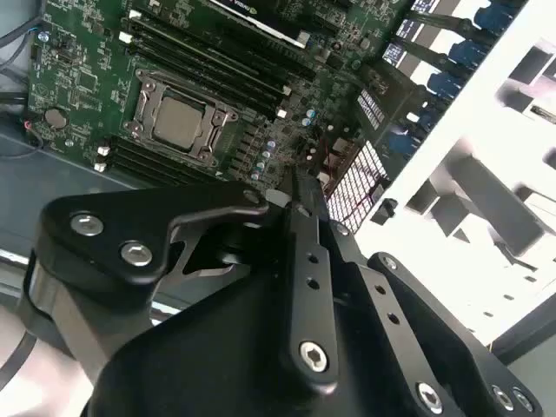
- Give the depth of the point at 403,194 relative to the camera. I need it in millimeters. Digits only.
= 208
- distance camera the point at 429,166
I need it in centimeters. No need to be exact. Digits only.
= 20
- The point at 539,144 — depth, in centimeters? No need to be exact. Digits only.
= 35
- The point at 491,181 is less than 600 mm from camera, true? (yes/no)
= Yes.
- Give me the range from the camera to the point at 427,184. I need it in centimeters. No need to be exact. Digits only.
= 37
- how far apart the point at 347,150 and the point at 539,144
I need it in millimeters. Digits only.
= 206
